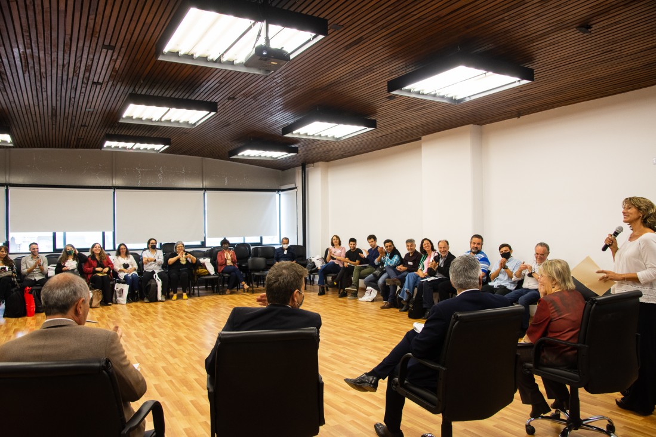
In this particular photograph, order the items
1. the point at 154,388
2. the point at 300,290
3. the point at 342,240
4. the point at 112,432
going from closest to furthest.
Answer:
the point at 112,432 → the point at 300,290 → the point at 154,388 → the point at 342,240

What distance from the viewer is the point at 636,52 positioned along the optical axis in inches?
184

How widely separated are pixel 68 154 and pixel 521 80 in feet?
33.4

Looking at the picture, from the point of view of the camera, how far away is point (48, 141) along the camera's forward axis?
999 centimetres

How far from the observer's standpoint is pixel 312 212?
39.9 feet

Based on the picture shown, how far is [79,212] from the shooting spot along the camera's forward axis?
11.1 metres

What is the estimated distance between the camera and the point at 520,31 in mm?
4238

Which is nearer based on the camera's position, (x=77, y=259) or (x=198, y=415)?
(x=198, y=415)

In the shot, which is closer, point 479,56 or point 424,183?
point 479,56

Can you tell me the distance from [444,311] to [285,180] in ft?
36.8

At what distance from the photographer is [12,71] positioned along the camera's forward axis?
17.5 ft

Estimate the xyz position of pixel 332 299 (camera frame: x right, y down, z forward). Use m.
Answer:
(0.09, 1.61, 9.21)

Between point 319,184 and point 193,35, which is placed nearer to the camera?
point 193,35

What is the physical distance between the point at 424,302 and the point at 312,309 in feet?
6.45

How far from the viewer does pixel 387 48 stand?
15.5 ft

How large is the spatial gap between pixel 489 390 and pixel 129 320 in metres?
6.32

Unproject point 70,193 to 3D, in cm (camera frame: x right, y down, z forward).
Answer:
(-610, -60, 1105)

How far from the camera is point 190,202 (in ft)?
40.1

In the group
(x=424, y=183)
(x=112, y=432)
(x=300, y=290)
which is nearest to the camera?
(x=112, y=432)

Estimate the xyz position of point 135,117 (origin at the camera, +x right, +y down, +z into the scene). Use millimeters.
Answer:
(-2950, -1553, 7168)

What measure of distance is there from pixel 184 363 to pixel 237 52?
10.4ft

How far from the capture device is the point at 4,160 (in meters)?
10.4

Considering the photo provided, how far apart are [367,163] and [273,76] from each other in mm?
5359
